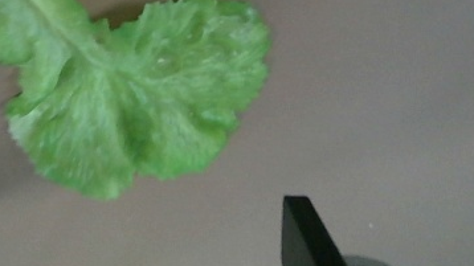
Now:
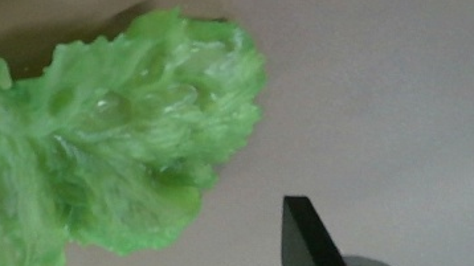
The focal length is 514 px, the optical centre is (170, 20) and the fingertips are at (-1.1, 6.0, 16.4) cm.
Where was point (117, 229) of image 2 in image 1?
[169, 152]
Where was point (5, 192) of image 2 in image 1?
[98, 116]
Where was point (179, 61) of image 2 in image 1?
[212, 28]
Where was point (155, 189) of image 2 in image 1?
[195, 126]
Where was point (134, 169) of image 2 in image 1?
[181, 109]
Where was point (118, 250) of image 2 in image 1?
[170, 171]
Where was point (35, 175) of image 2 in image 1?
[116, 107]
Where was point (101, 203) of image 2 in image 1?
[159, 131]
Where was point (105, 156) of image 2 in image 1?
[162, 97]
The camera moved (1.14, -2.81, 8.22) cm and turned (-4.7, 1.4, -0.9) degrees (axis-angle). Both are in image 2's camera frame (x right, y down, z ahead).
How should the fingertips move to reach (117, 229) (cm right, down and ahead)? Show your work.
Match in image 1: (169, 152)
Lens distortion: small
With the camera's turn undone = (169, 152) rotated by (4.7, -1.4, 0.9) degrees = (155, 108)
Shift in y = 108 - 229 = -121 px
Pixels from centre = 108 - 20 = 88 px
Depth = (focal length * move down - pixels from centre * move ahead) / shift = (514 * (-2.81) - 88 * 8.22) / (-121) = (-1444.34 - 723.36) / (-121) = -2167.7 / (-121) = 17.9 cm
Right of the camera = (x - centre x) * depth / focal length = (117 - 170) * 17.9 / 514 = -1.8 cm
Down from the camera = (y - centre y) * depth / focal length = (229 - 20) * 17.9 / 514 = 7.3 cm
Offset = (right, down, depth) - fingertips = (-1.8, 7.3, 17.9) - (-1.1, 6.0, 16.4) = (-0.7, 1.3, 1.5) cm
Between the fingers? maybe
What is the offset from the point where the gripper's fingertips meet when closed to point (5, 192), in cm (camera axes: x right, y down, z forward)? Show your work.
Match in image 1: (98, 116)
Lens distortion: small
With the camera's turn undone = (98, 116) rotated by (4.7, -1.4, 0.9) degrees = (85, 72)
Shift in y = 72 - 192 = -120 px
Pixels from centre = 72 - 20 = 52 px
Depth = (focal length * move down - pixels from centre * move ahead) / shift = (514 * (-2.81) - 52 * 8.22) / (-120) = (-1444.34 - 427.44) / (-120) = -1871.78 / (-120) = 15.6 cm
Right of the camera = (x - centre x) * depth / focal length = (5 - 170) * 15.6 / 514 = -5.0 cm
Down from the camera = (y - centre y) * depth / focal length = (192 - 20) * 15.6 / 514 = 5.2 cm
Offset = (right, down, depth) - fingertips = (-5.0, 5.2, 15.6) - (-1.1, 6.0, 16.4) = (-3.9, -0.8, -0.8) cm
Between the fingers? maybe
